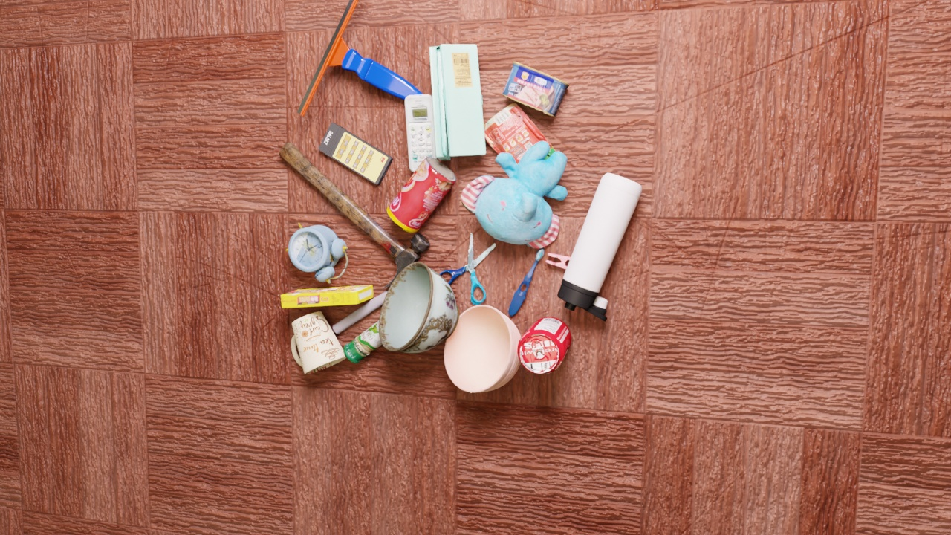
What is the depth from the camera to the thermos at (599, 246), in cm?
112.2
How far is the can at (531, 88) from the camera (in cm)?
113.1
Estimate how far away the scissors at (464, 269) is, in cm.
120.8
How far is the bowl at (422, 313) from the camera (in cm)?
118.1
